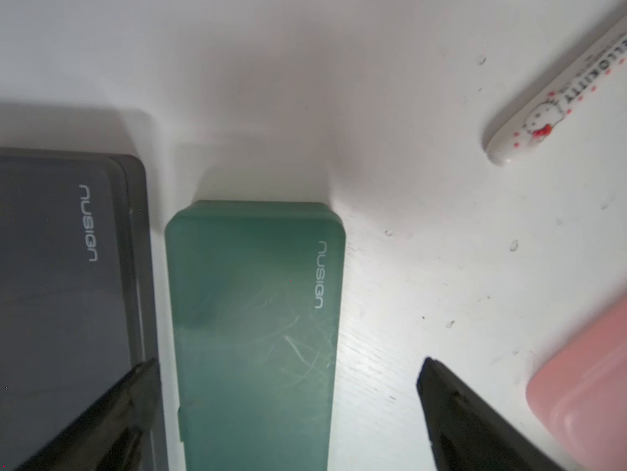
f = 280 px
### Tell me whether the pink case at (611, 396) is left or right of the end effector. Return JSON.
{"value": "right"}

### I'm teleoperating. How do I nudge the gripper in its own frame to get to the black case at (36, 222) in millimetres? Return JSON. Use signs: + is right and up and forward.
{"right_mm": -90, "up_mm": 40, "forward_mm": 26}

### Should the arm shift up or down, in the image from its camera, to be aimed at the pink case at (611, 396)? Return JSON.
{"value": "down"}

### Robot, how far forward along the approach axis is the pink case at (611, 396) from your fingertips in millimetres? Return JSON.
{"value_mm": 28}

